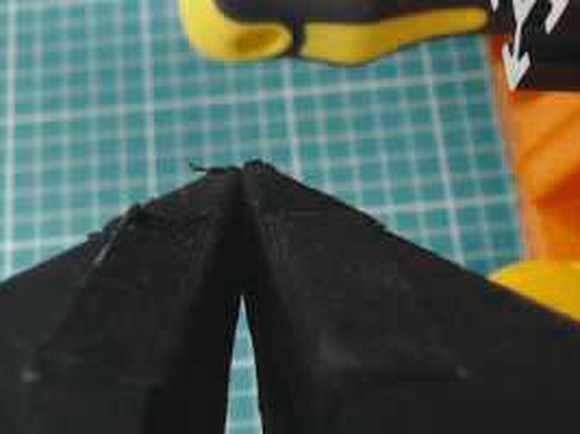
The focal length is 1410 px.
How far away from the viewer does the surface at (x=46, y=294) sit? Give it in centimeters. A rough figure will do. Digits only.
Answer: 10
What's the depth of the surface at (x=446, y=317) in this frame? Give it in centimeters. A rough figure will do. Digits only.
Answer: 9
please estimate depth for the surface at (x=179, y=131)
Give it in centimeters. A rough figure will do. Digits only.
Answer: 46
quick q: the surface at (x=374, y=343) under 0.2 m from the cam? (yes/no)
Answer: Yes
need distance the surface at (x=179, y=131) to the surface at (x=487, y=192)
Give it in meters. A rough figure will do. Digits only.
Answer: 0.10
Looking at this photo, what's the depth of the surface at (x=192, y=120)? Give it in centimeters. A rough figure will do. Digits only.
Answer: 46
